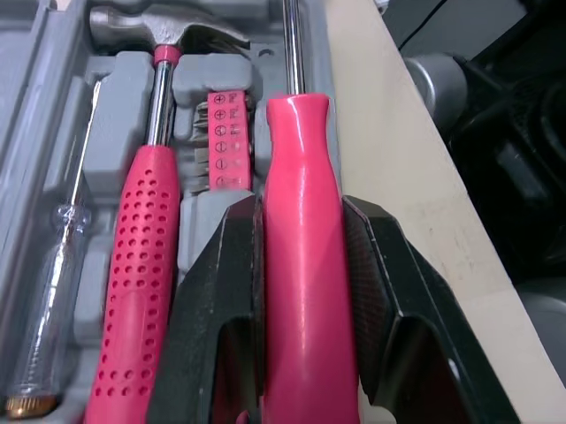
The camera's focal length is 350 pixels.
the hammer @ (149, 248) distance from the screwdriver @ (304, 264) (cm) = 6.0
Distance (the spot at (202, 260), the bit rack @ (223, 149)) (cm) = 7.3
distance from camera to the bit rack @ (223, 149) (cm) = 13.1
the spot at (370, 215) / the spot at (251, 139) distance (cm) = 7.7
depth at the spot at (315, 130) (cm) = 9.8
the spot at (136, 243) distance from the spot at (317, 84) (cm) = 9.9
farther from camera (the screwdriver @ (304, 264) vs the spot at (136, 243)) = spot at (136, 243)
